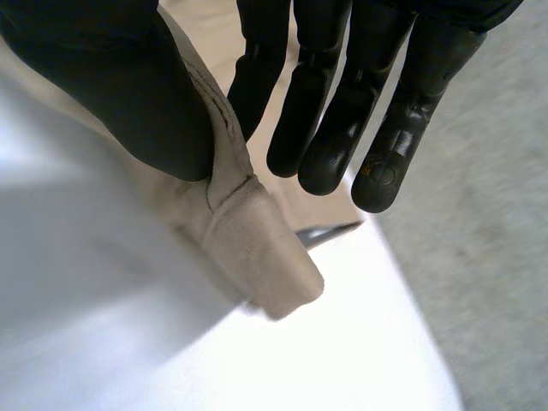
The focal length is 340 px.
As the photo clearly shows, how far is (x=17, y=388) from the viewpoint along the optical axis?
122mm

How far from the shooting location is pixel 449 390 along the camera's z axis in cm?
54.9

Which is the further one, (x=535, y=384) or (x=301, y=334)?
(x=535, y=384)

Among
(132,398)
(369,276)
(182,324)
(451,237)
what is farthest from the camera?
(451,237)

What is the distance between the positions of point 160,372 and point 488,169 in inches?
21.69

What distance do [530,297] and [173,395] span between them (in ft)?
1.890

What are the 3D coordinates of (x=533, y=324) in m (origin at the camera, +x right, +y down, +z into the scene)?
(0.410, 0.192, 0.523)

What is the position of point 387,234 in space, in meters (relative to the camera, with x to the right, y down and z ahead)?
(0.212, 0.057, 0.613)

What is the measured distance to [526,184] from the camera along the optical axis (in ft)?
1.653

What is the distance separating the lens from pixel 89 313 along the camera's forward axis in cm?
15.3

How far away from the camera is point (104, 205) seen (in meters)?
0.182

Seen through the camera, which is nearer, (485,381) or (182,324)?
(182,324)

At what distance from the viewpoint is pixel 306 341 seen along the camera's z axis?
277 mm

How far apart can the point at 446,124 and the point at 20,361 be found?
0.595m

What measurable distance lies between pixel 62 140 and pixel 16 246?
63mm

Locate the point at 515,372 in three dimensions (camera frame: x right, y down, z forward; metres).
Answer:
(0.398, 0.277, 0.543)

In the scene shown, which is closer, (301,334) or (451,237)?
(301,334)

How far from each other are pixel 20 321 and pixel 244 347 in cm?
13.0

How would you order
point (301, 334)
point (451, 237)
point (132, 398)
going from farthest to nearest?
point (451, 237)
point (301, 334)
point (132, 398)

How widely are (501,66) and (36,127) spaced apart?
593 millimetres

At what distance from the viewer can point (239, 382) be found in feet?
0.672

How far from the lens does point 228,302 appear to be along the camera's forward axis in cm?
22.5

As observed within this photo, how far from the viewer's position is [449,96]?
537mm
